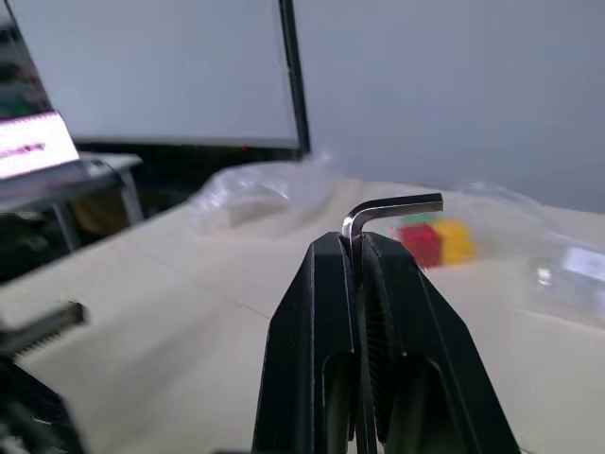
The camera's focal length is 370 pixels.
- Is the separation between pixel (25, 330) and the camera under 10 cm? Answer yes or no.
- No
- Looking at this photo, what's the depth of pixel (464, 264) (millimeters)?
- 380 mm
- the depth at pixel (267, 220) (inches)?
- 22.2 in
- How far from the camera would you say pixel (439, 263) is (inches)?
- 15.3 in
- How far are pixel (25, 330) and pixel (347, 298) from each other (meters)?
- 0.201 m
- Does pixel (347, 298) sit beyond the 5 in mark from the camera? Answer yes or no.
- No
